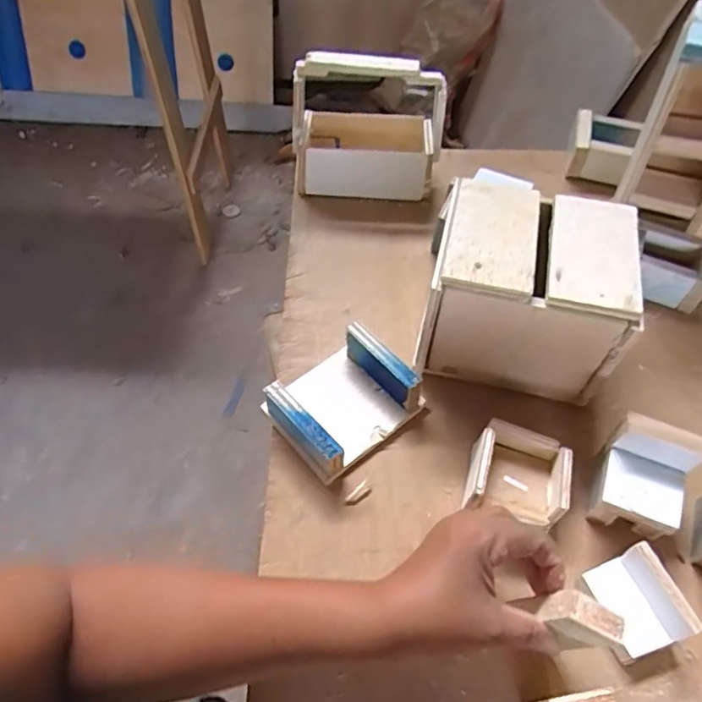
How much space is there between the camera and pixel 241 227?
177.6 centimetres

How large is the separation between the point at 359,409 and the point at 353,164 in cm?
31.3

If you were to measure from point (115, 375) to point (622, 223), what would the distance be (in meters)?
1.268

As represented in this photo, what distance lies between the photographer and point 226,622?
33.7 cm

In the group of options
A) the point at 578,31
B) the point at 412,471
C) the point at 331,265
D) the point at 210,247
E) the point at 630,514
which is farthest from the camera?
the point at 210,247

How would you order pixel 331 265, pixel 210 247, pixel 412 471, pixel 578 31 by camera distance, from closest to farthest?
pixel 412 471 < pixel 331 265 < pixel 578 31 < pixel 210 247

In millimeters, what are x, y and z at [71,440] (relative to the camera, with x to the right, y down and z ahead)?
(-653, 208, 1301)

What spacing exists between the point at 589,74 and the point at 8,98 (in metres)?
1.846

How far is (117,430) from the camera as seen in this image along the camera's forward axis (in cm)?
133.3

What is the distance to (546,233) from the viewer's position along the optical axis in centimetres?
45.6

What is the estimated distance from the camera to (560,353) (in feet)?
1.516

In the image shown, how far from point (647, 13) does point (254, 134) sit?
1.268m

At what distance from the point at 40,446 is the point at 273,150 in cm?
126.8

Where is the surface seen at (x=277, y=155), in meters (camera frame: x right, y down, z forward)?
(-0.262, -0.701, 1.993)

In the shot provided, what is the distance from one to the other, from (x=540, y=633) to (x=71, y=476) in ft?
3.928

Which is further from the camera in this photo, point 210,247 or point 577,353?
point 210,247

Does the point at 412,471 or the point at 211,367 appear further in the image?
the point at 211,367

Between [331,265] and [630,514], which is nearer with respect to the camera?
[630,514]

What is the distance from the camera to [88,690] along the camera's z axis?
31.9cm

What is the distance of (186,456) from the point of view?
132.4 centimetres

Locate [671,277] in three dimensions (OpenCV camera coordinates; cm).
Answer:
(32.8, -7.5, 57.0)

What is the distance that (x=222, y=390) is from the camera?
1.409 meters

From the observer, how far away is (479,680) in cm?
38.8
